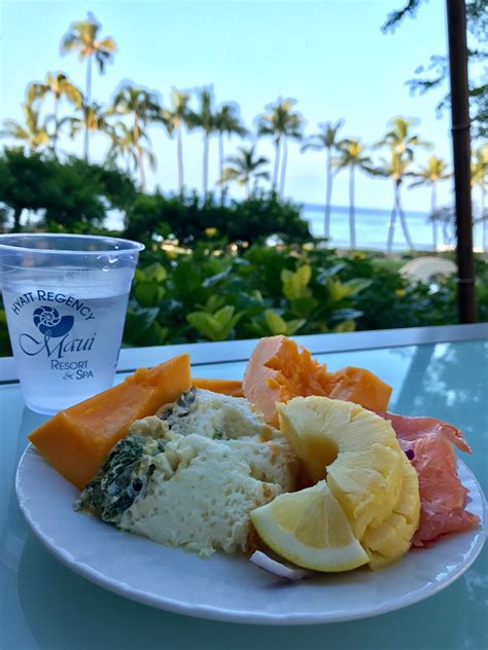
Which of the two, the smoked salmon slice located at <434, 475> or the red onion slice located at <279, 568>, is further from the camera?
the smoked salmon slice
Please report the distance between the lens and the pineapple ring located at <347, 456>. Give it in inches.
about 16.5 inches
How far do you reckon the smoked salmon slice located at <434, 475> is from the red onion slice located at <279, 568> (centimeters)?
about 10.4 centimeters
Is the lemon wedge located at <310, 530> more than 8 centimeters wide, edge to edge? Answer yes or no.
no
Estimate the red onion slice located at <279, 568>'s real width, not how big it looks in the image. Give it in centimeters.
about 0.6 centimeters
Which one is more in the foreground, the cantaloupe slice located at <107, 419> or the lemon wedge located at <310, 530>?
the lemon wedge
